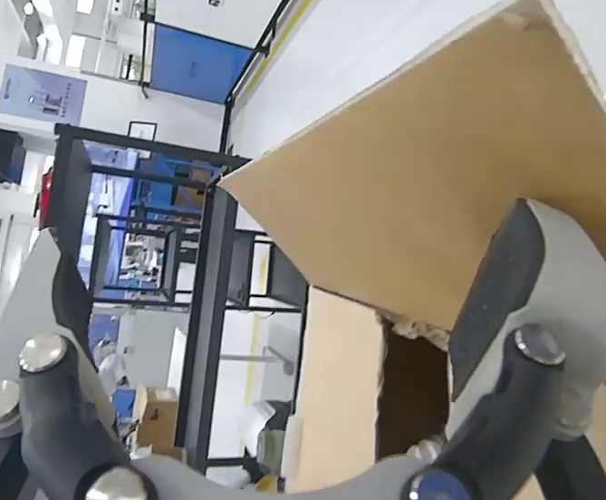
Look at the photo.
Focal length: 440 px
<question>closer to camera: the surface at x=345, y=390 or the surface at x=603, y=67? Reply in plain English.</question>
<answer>The surface at x=345, y=390 is nearer.</answer>
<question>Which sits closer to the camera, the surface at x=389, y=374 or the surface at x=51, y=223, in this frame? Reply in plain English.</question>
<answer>The surface at x=389, y=374 is closer to the camera.</answer>
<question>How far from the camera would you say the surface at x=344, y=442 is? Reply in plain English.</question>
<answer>Somewhere near 296 mm.</answer>
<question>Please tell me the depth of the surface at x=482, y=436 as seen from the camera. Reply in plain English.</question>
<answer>It's 67 mm away.</answer>
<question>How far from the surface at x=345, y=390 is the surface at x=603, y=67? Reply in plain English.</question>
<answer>Estimated: 1006 mm.</answer>
